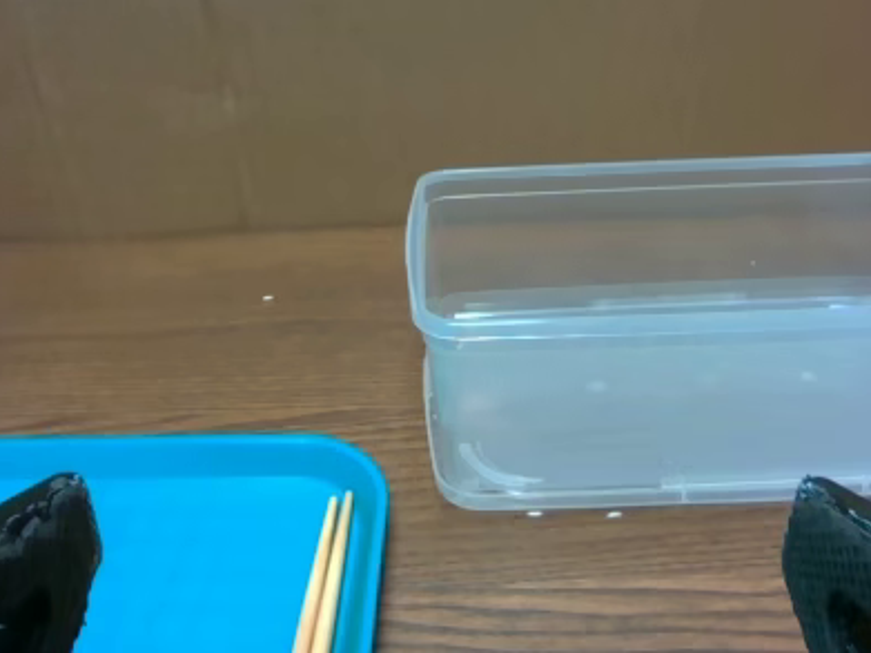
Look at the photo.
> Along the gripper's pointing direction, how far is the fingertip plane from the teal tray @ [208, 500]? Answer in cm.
19.2 centimetres
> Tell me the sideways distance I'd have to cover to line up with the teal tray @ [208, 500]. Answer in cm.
Left by 11.1 centimetres
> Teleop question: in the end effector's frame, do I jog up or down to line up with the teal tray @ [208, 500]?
Down
